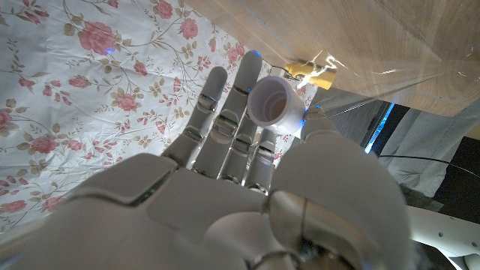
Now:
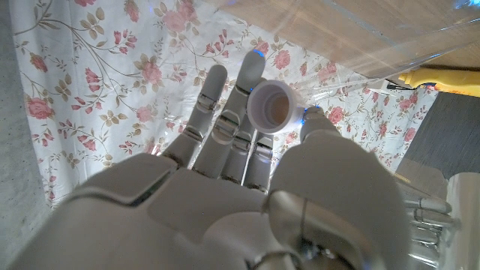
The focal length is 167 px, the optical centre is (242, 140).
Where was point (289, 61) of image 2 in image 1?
[197, 33]
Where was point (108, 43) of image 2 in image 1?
out of view
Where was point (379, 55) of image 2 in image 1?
[270, 44]
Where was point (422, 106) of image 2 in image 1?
[309, 96]
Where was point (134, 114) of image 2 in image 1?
out of view
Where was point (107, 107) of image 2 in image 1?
out of view
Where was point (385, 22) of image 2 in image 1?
[261, 11]
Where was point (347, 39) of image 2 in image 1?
[243, 21]
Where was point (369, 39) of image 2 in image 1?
[258, 26]
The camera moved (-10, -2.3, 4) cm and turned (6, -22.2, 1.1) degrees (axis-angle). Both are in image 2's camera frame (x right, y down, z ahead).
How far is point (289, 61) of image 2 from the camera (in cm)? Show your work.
Match in image 1: (197, 33)
Lens distortion: small, but non-square pixels can throw off triangulation
Estimated depth ≈ 64.4 cm
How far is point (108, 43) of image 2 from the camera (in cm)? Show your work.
Match in image 1: out of view, so can't triangulate
Estimated depth ≈ 45.8 cm
